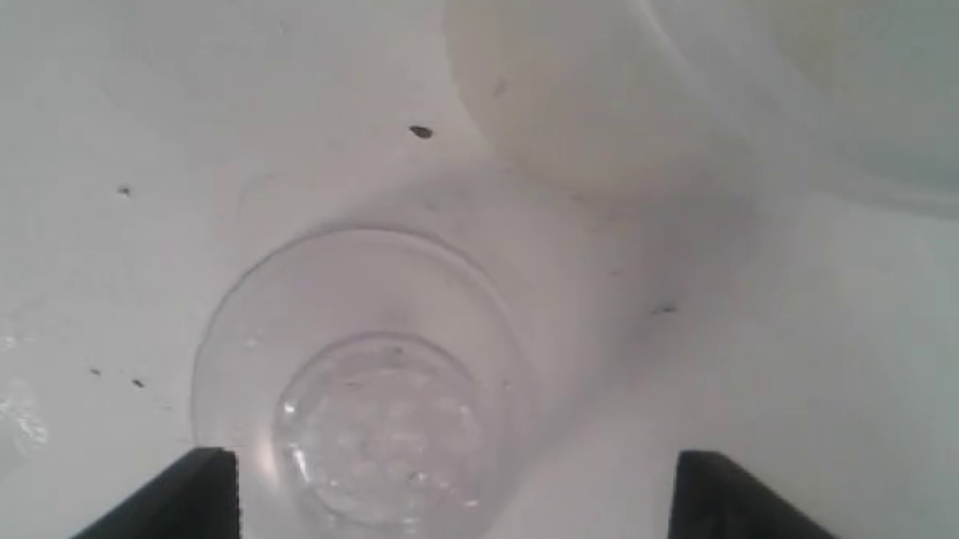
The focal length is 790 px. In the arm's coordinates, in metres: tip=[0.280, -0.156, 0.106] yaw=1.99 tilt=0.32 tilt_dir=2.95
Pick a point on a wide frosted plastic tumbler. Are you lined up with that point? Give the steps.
Wide frosted plastic tumbler: at (737, 58)
Going straight down, the gripper lands at: (379, 360)
Error right in the picture: about 0.103 m
Error up in the picture: about 0.087 m
Picture right, in the arm's axes = (cos(yaw), sin(yaw)) = (cos(1.99), sin(1.99)) = (-0.407, 0.913)
Picture up, in the arm's axes = (-sin(yaw), cos(yaw)) = (-0.913, -0.407)
Move = error right * picture right + error up * picture up = 0.103 * (-0.407, 0.913) + 0.087 * (-0.913, -0.407) = (-0.121, 0.059) m
Goal = tip + move = (0.280, -0.156) + (-0.121, 0.059) = (0.159, -0.097) m
Length of the move = sqrt((-0.121)^2 + 0.059^2) = 0.135 m
Lined up (within 0.02 m)? 0.135 >= 0.02, so no
